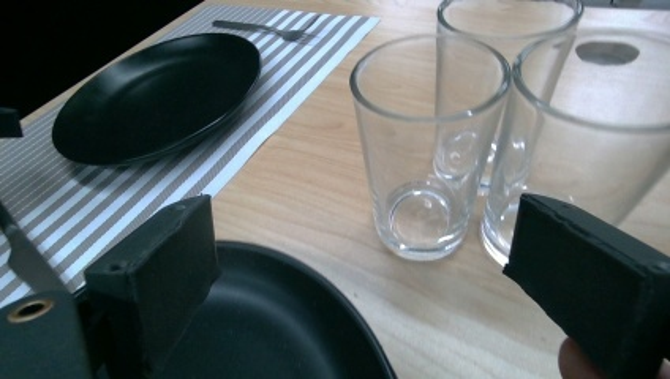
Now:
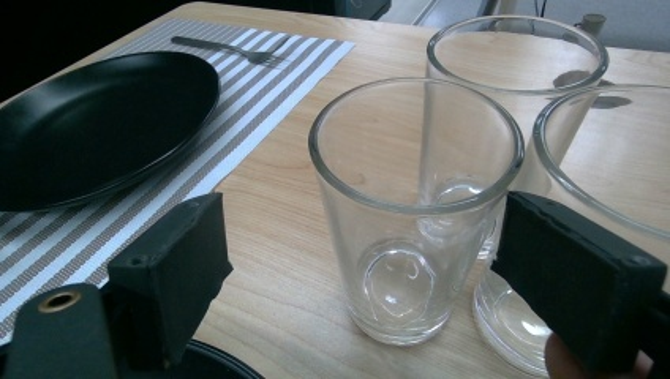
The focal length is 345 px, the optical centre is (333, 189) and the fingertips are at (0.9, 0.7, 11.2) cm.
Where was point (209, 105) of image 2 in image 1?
[252, 77]
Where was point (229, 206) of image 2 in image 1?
[273, 159]
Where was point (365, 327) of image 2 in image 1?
[392, 248]
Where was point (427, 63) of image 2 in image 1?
[438, 23]
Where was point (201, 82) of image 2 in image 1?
[244, 58]
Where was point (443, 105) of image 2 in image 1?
[451, 60]
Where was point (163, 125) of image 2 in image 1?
[213, 96]
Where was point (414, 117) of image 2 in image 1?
[430, 82]
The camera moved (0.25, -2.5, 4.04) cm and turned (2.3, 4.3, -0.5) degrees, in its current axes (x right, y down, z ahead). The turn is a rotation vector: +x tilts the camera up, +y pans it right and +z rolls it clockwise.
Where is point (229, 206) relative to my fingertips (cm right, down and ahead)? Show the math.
In image 1: (273, 159)
Lens distortion: small
With the camera's turn undone = (273, 159) rotated by (-2.3, -4.3, 0.5) degrees = (246, 172)
Disparity in y = 172 - 206 = -34 px
Pixels from centre = 172 - 189 = -17 px
Depth = (focal length * move down - pixels from centre * move ahead) / disparity = (345 * (-2.5) - (-17) * 4.04) / (-34) = (-862.5 - (-68.68)) / (-34) = -793.82 / (-34) = 23.3 cm
Right of the camera = (x - centre x) * depth / focal length = (229 - 333) * 23.3 / 345 = -7.0 cm
Down from the camera = (y - centre y) * depth / focal length = (206 - 189) * 23.3 / 345 = 1.1 cm
From the fingertips = (right, down, depth) - fingertips = (-7.0, 1.1, 23.3) - (0.9, 0.7, 11.2) = (-7.9, 0.4, 12.1) cm
Is that point where the fingertips would close? no
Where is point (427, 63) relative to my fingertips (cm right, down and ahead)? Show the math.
In image 1: (438, 23)
Lens distortion: small, but the point shifts too little to triangulate reliably
Depth by eye: about 13.3 cm
Right of the camera = (x - centre x) * depth / focal length = (427 - 333) * 13.3 / 345 = 3.6 cm
Down from the camera = (y - centre y) * depth / focal length = (63 - 189) * 13.3 / 345 = -4.9 cm
From the fingertips = (right, down, depth) - fingertips = (3.6, -4.9, 13.3) - (0.9, 0.7, 11.2) = (2.7, -5.6, 2.1) cm
Is that point where the fingertips would close? no
